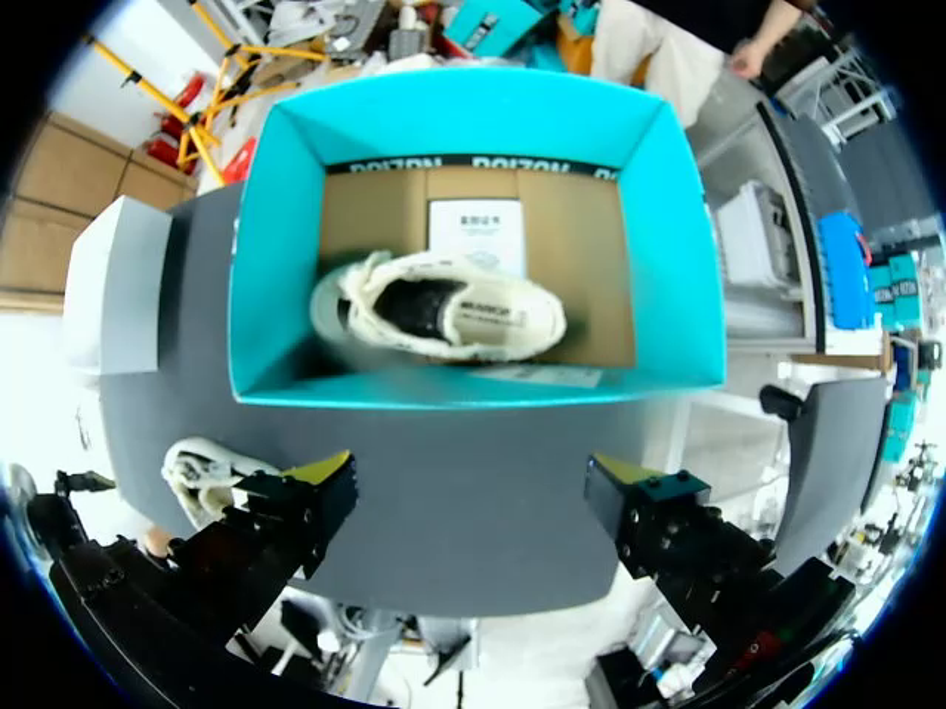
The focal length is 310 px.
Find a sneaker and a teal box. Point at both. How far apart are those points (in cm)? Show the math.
Sneaker: pixel (429, 303), depth ≈ 26.9 cm
Teal box: pixel (340, 124), depth ≈ 24.8 cm
Gap across the image ≈ 22.5 cm
Depth gap = 26.9 - 24.8 = 2.1 cm
Distance = sqrt(gap across the image^2 + depth gap^2) = sqrt(22.5^2 + 2.1^2) = 22.6 cm
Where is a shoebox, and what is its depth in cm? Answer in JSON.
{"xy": [346, 180], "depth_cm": 33.7}
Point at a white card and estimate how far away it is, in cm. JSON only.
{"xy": [481, 229], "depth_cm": 34.6}
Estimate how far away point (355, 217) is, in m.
0.341
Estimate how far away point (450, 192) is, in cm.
34.3
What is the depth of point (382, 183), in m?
0.340
